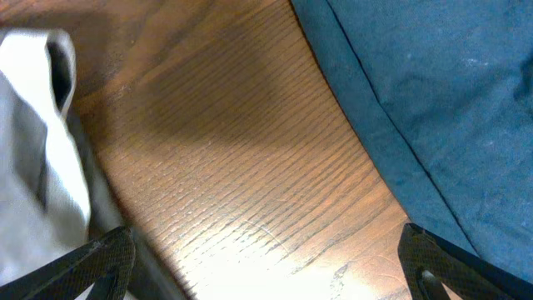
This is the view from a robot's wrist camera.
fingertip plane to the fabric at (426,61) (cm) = 12
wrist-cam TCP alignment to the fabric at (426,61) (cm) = right by 11, up by 5
